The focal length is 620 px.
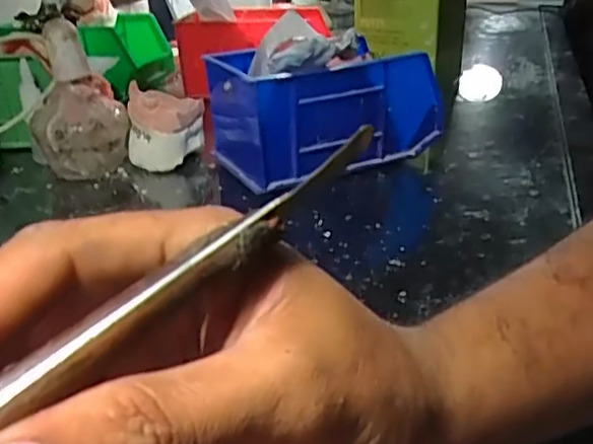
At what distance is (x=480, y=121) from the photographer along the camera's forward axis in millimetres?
600

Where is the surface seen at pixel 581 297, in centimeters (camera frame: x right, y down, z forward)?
(9.8, 2.6, 21.3)

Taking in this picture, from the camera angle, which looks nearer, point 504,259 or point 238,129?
point 504,259

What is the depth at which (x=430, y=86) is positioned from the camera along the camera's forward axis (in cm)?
50.1

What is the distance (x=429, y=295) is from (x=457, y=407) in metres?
0.17

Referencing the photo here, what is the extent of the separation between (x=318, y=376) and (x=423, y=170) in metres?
0.39

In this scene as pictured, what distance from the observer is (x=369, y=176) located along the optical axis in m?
0.48

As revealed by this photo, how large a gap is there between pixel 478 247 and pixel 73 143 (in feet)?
1.03

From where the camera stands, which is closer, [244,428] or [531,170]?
[244,428]

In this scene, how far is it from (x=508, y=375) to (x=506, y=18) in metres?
1.14

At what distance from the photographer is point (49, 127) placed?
18.82 inches

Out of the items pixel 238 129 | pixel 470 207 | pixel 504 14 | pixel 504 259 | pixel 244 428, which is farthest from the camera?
pixel 504 14

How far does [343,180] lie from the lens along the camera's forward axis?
481mm

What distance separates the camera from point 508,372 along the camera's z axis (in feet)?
0.61

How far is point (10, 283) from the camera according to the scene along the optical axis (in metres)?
0.12

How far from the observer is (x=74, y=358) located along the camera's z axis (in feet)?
0.38

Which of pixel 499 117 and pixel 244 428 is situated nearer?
pixel 244 428

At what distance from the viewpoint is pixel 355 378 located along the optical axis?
142 millimetres

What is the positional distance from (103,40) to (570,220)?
1.695ft

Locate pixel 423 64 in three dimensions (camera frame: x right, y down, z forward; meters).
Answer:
(0.100, -0.124, 0.486)

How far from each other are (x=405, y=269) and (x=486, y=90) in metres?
1.80

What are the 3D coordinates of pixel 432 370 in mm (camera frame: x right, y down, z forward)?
(38, 42, 174)

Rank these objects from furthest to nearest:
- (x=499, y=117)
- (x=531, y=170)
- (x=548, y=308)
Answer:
(x=499, y=117) → (x=531, y=170) → (x=548, y=308)
